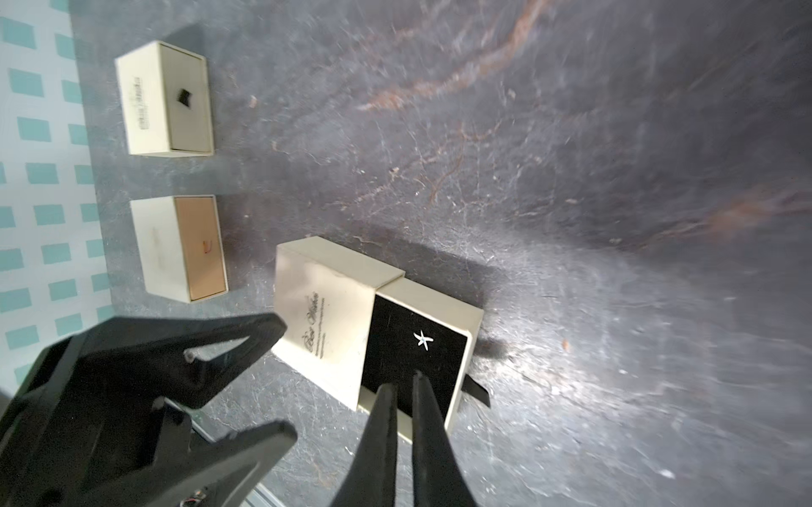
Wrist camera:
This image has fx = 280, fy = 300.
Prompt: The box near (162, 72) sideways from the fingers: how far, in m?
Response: The left/right gap between the gripper fingers and the box near (162, 72) measures 0.192 meters left.

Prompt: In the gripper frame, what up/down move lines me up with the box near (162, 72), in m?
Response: The TCP, moving up or down in gripper coordinates to center on the box near (162, 72), needs to go 0.102 meters up.

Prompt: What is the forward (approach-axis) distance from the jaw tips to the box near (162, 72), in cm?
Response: To be level with the box near (162, 72), the gripper must still advance 19.5 centimeters.

